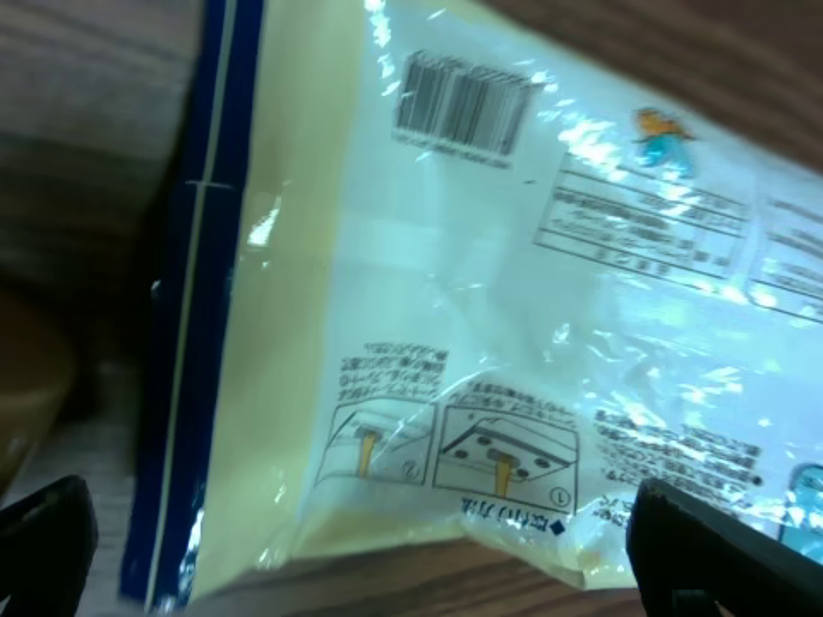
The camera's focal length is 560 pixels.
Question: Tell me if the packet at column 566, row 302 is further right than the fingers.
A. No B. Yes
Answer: B. Yes

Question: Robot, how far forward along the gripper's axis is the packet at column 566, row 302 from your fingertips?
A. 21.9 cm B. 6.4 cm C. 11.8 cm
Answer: B. 6.4 cm

